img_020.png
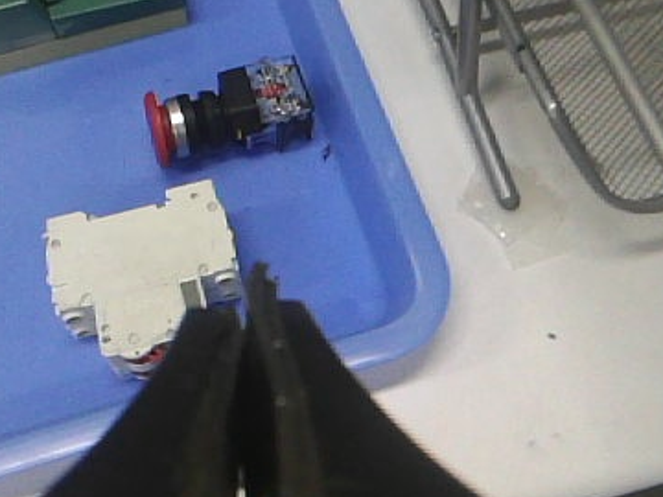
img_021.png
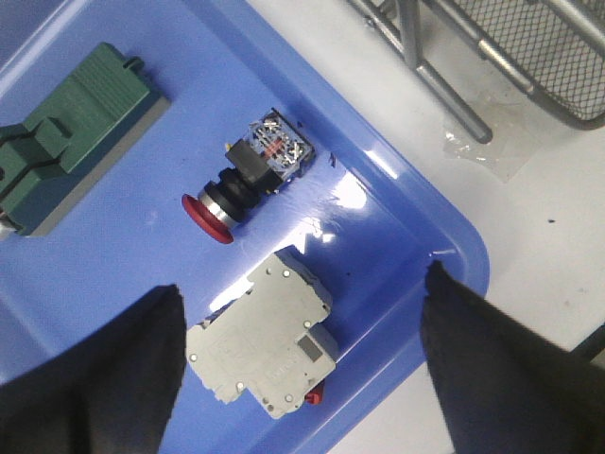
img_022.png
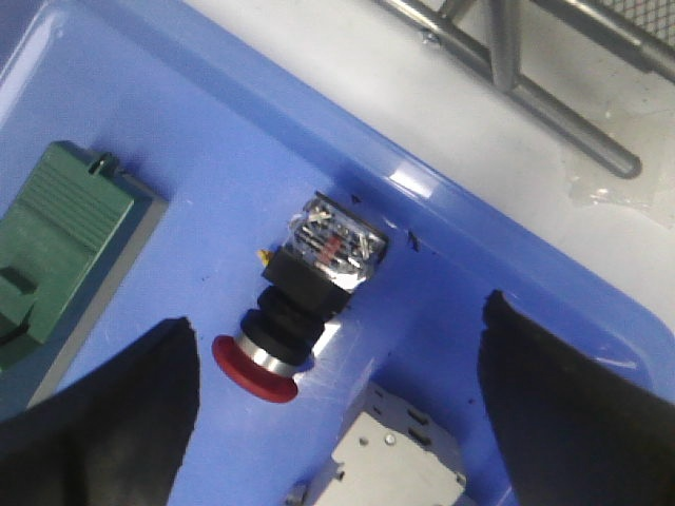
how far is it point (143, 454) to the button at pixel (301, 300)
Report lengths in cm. My estimate is 11.0cm.
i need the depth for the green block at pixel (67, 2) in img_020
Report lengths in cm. The camera is 42.7cm from the green block at pixel (67, 2) in img_020.
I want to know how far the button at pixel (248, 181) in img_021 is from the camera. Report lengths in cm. It's 25.4cm away.
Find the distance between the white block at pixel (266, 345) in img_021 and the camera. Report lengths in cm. 24.8cm.
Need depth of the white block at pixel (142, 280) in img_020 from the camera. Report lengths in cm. I'd say 36.9cm.
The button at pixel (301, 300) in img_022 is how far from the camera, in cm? Roughly 19.5cm from the viewpoint.
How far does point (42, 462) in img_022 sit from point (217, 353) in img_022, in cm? Somewhere around 13.5cm.
